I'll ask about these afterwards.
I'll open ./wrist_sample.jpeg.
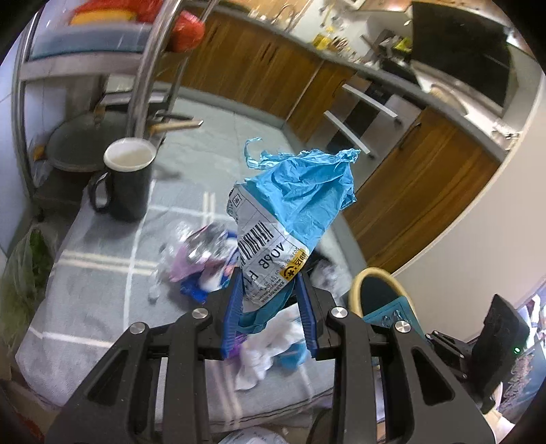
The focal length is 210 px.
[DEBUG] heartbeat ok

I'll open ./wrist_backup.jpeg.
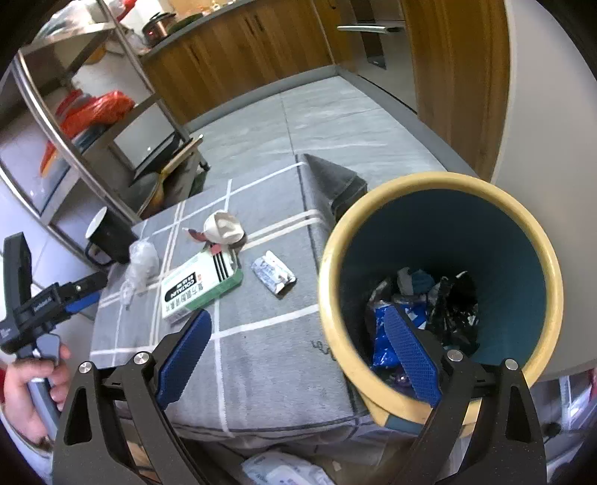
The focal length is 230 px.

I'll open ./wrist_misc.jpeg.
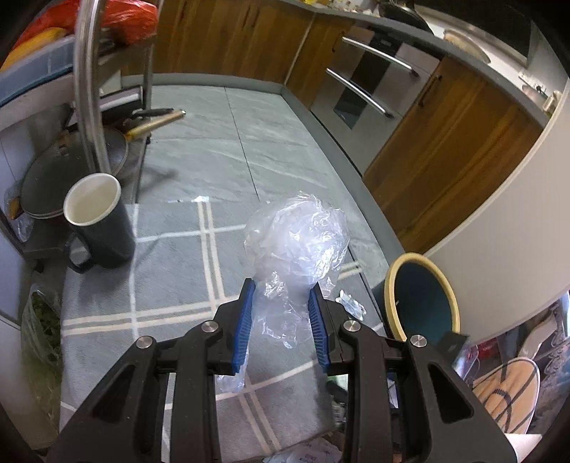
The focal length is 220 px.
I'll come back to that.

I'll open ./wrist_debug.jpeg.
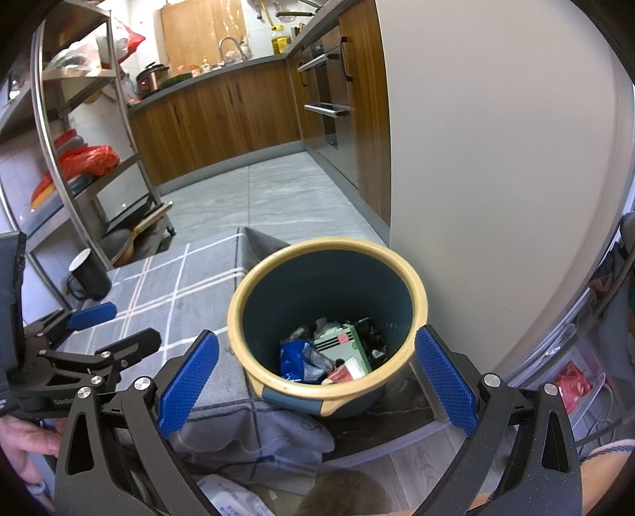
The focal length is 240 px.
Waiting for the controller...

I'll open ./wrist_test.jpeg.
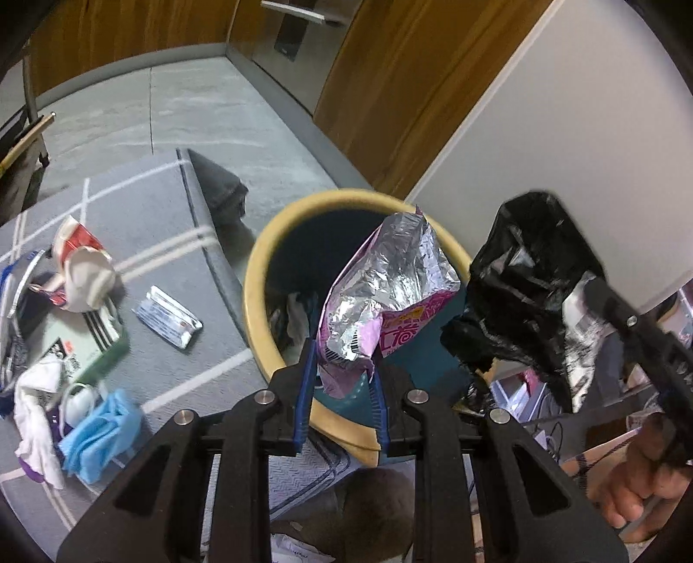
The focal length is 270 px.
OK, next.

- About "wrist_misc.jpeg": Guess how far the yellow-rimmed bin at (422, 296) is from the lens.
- 47.1 cm.
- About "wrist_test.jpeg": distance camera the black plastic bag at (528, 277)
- 12.8 cm.
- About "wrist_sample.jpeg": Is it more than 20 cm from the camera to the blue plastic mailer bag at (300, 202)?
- No.
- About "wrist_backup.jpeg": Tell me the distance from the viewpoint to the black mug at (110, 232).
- 34.4 cm.
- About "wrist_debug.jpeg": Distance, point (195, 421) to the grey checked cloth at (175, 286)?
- 27.4 cm.
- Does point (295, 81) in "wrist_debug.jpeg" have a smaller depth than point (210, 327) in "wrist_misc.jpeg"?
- No.
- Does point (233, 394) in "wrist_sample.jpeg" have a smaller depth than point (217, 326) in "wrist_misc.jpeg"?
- No.
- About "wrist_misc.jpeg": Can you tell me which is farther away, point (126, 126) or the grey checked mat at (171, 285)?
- Point (126, 126).
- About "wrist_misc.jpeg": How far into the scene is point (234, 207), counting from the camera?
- 38.5 cm.
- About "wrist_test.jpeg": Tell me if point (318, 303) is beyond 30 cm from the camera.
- Yes.
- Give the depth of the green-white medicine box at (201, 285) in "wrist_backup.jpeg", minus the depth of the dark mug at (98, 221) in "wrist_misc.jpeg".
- 9.6 cm.
